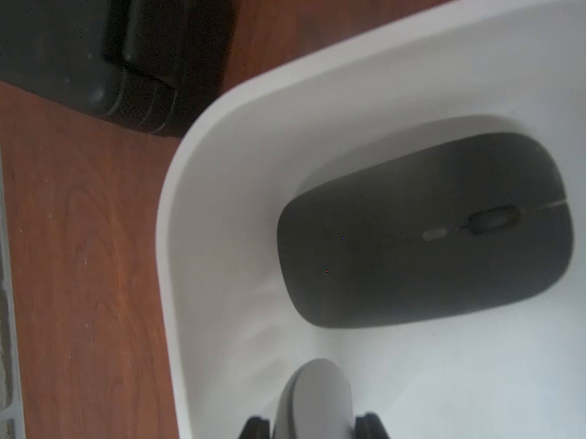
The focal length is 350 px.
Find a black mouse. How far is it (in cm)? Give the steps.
Location: (439, 234)
Opposite edges: (282, 270), (566, 201)
Span in the image = √((566 − 282)² + (270 − 201)²) = 292 px
True span ≈ 10.9 cm
Depth = focal length × true span / span in the image = 350 × 10.9 / 292 = 13.1 cm
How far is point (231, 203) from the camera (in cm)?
14.4
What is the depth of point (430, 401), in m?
0.15
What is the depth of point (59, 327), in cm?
26.7
